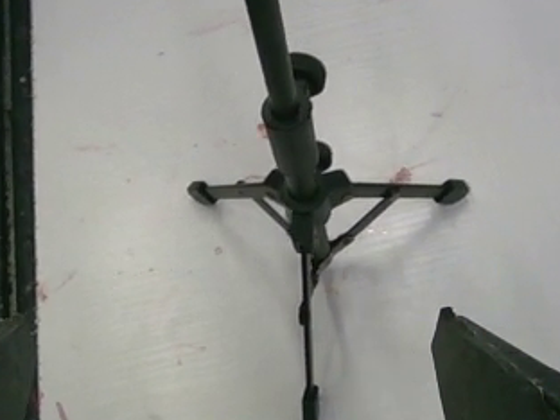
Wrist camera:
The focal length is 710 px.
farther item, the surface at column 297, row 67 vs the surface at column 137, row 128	surface at column 137, row 128
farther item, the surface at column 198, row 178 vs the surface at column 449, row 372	surface at column 198, row 178
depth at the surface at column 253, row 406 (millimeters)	382
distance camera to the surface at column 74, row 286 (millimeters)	429
